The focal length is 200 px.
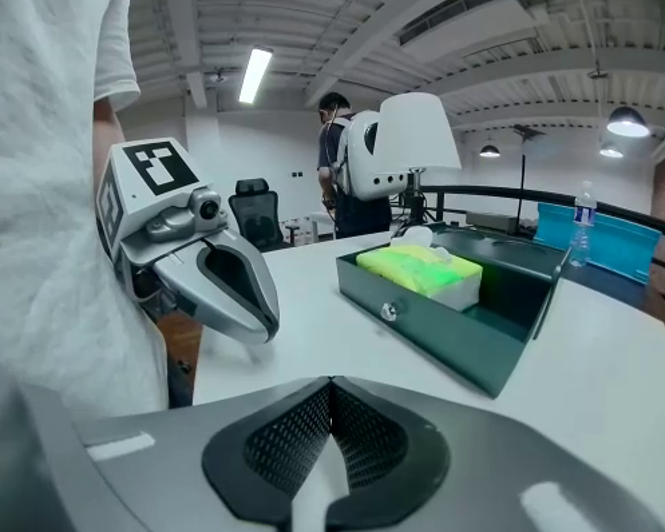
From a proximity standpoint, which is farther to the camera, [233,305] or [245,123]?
[245,123]

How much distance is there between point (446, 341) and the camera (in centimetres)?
14.9

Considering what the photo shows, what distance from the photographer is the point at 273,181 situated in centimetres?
350.7

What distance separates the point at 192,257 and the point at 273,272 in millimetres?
282

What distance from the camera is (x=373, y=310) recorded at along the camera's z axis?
0.237 m

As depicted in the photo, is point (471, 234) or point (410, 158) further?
point (410, 158)

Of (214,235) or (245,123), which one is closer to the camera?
(214,235)

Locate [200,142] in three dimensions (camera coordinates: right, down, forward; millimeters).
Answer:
(-2120, -2032, 2659)

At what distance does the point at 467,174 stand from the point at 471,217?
499.9 centimetres

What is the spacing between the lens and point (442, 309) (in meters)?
0.147

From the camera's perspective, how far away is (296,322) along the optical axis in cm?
23.9

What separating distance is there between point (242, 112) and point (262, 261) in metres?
4.206

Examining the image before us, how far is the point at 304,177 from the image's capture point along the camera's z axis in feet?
12.159

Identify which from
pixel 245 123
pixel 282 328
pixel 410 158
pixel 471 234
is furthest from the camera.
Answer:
pixel 245 123

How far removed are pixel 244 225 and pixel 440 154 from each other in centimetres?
189.8

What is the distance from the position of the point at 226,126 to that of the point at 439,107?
392.0 centimetres

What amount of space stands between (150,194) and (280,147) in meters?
4.033

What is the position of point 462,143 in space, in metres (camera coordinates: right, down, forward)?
(3.435, -3.305, 4.438)

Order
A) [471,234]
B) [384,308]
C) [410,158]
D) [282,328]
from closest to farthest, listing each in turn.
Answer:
[384,308] → [282,328] → [471,234] → [410,158]

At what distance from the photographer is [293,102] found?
10.457ft

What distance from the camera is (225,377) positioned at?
15.8 centimetres

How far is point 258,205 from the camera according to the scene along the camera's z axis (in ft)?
6.470

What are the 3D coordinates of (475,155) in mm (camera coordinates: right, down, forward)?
(3613, -2850, 4196)
